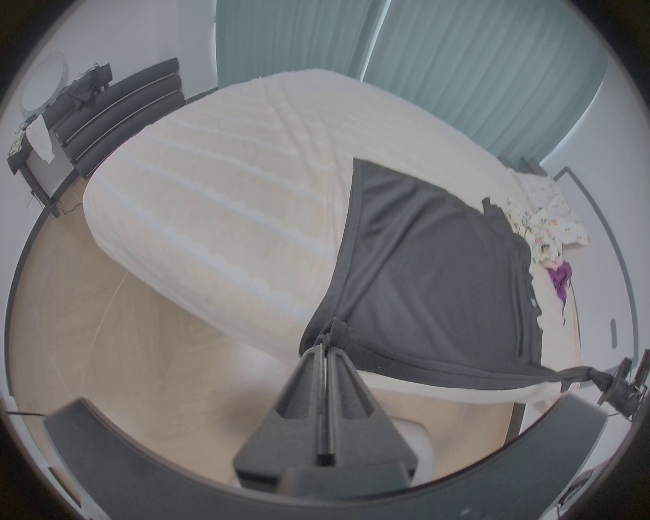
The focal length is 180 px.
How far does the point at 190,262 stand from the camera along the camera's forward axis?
18.0 centimetres

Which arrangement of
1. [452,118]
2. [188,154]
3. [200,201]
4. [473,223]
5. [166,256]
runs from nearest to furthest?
[166,256] < [200,201] < [188,154] < [473,223] < [452,118]

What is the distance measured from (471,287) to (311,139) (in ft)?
1.35

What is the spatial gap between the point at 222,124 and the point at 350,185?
1.106ft

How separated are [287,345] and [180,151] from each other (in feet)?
1.29

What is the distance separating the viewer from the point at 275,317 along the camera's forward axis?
7.03 inches

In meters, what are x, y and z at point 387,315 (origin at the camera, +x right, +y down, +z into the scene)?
(0.073, 0.065, 0.192)

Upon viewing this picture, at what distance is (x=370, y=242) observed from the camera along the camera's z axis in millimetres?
227

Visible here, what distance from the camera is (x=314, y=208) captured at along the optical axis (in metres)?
0.24

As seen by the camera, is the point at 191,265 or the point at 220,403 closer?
the point at 191,265

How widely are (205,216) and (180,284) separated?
9.5 centimetres

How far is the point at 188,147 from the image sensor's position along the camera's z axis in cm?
25.5

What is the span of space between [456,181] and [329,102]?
0.48 m

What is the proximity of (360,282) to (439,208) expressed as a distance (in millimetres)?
258

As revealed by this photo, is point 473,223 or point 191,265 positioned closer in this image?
point 191,265

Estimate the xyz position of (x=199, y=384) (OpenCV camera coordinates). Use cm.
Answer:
(-39.4, 39.7, 41.3)

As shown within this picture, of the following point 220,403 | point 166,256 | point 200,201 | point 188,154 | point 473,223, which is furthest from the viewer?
point 220,403

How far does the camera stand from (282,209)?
23.3cm

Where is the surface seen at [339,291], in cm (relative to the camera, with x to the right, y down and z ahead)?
(1.7, 3.6, 19.4)

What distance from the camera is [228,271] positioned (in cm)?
18.5

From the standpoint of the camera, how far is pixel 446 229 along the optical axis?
284mm

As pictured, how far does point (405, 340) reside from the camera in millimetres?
183

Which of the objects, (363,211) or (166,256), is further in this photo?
(363,211)
